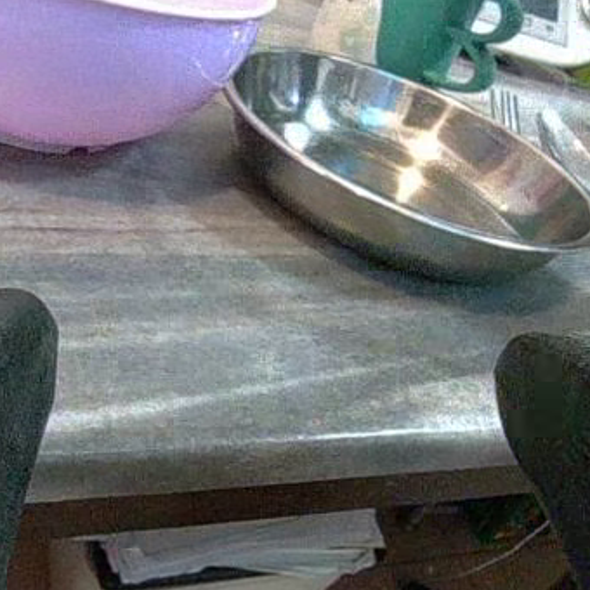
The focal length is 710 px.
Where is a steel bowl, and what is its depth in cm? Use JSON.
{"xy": [413, 158], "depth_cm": 31.0}
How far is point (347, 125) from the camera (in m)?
0.306
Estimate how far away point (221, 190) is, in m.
0.248
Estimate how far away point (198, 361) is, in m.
0.177
